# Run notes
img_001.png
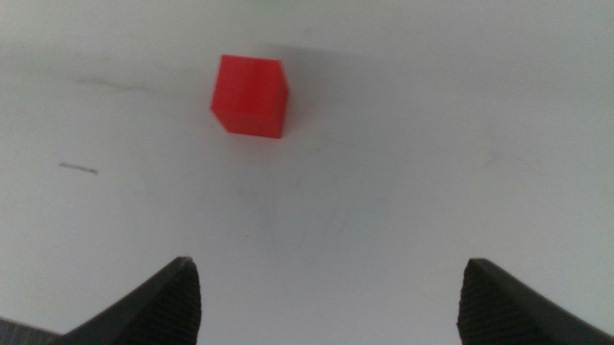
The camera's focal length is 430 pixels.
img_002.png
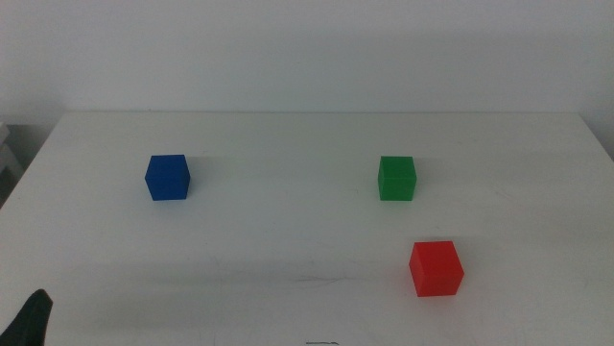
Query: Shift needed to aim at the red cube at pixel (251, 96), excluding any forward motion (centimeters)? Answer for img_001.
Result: 5.1 cm left / 1.2 cm up.
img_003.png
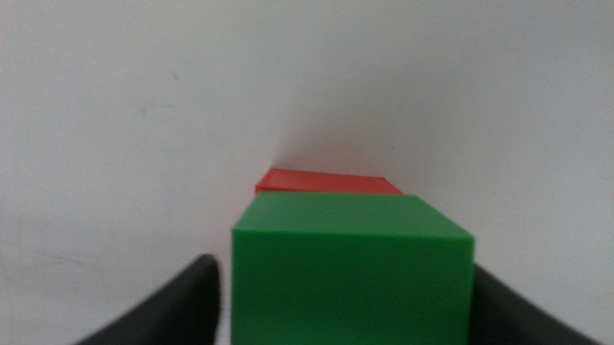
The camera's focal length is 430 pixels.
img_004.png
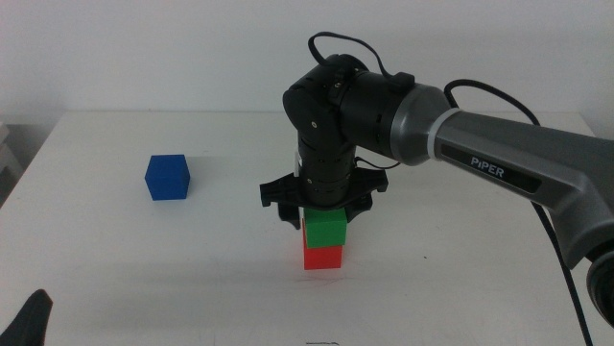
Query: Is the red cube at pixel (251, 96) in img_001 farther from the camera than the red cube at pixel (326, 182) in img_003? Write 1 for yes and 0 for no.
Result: 1
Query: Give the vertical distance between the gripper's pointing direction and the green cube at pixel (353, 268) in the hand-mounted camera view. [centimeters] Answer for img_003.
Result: 2.3 cm up.
